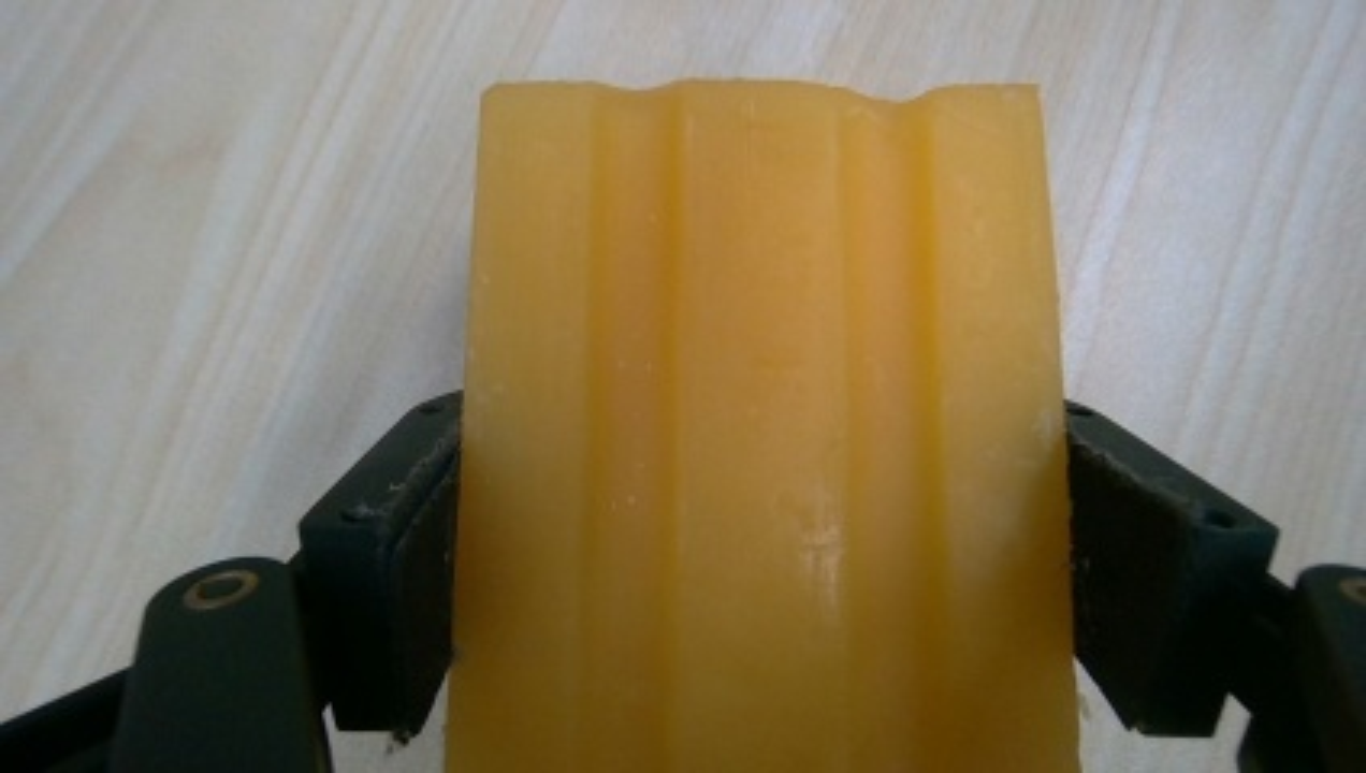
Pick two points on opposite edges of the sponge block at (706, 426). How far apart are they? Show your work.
Real span ≈ 6.5 cm
Edge pixels: (462, 426), (1061, 426)
Span in pixels = 1061 − 462 = 599 px
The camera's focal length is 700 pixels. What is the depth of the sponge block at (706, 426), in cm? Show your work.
Distance from the camera = focal length × real span ÷ span in pixels = 700 × 6.5 ÷ 599 = 7.6 cm
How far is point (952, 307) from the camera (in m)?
0.075
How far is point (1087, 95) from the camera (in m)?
0.123
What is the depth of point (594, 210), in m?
0.077
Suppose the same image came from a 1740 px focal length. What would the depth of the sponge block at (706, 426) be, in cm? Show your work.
Distance from the camera = focal length × real span ÷ span in pixels = 1740 × 6.5 ÷ 599 = 18.9 cm
